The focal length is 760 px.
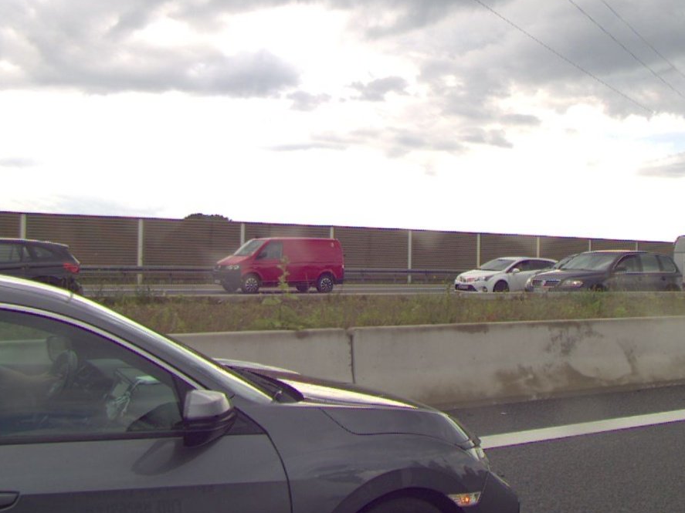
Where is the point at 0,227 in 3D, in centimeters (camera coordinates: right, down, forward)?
(-1403, -116, 3058)

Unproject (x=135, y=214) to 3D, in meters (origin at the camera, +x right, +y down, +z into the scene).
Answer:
(-9.31, -1.79, 33.72)

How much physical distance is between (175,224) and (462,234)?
56.8 ft

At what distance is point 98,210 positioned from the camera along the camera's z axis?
3272cm

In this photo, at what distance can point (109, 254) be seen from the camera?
648 inches

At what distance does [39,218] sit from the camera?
103 feet

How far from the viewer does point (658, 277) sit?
15.9 metres

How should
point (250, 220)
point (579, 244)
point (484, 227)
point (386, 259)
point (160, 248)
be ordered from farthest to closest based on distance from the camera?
point (579, 244) > point (484, 227) > point (386, 259) > point (250, 220) > point (160, 248)

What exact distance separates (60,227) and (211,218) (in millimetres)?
6897

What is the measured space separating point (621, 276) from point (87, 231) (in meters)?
25.1

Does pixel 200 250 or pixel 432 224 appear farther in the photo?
pixel 432 224

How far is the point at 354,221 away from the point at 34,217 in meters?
16.0

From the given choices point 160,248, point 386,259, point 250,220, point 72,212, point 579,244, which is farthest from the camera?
point 579,244

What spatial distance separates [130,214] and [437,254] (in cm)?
1756

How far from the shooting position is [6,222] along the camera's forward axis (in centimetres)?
3072

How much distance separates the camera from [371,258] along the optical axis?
4054cm

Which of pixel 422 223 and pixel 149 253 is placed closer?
pixel 149 253

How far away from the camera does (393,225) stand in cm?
4130

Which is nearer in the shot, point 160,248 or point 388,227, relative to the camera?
point 160,248

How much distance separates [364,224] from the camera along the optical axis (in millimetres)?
40184

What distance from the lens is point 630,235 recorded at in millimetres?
52988

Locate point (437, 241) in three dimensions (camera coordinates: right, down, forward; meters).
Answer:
(5.28, -0.82, 42.97)

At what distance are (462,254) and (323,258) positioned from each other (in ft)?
58.9
